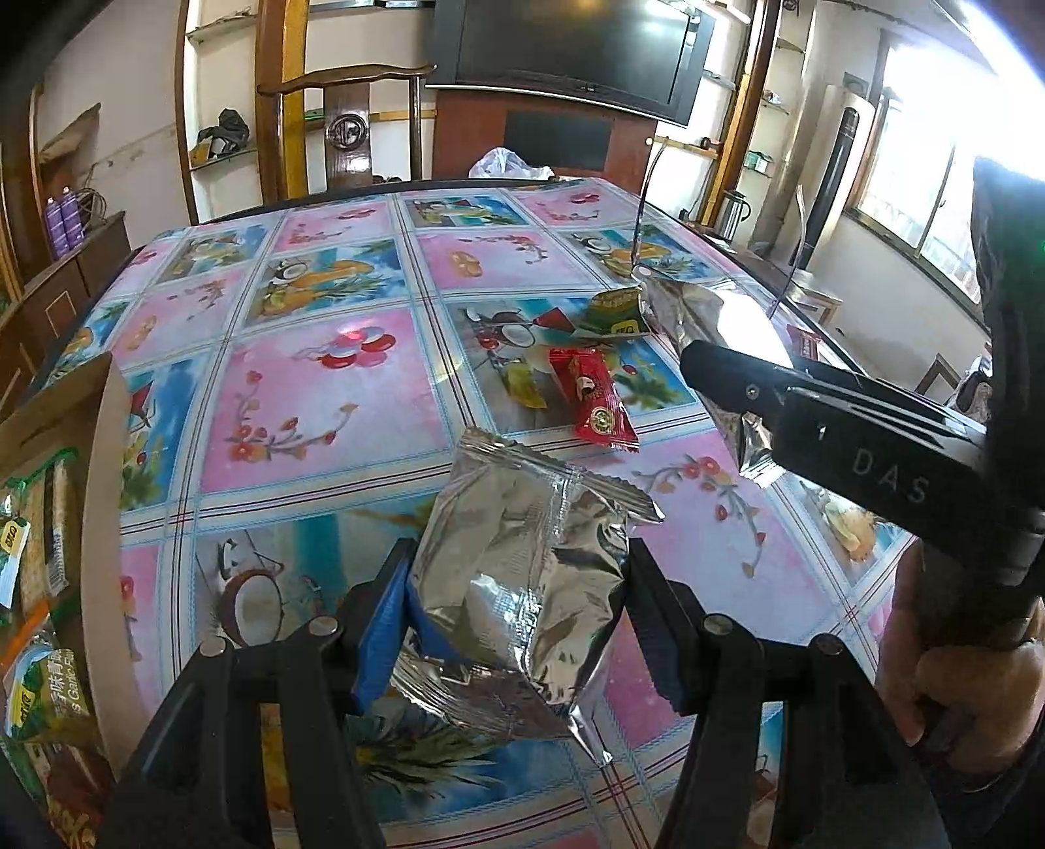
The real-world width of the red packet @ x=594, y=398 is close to 25 mm.
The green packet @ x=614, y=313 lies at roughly 241 mm from the camera.
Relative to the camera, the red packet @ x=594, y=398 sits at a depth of 194 mm.
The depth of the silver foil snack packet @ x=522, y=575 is 96 mm.
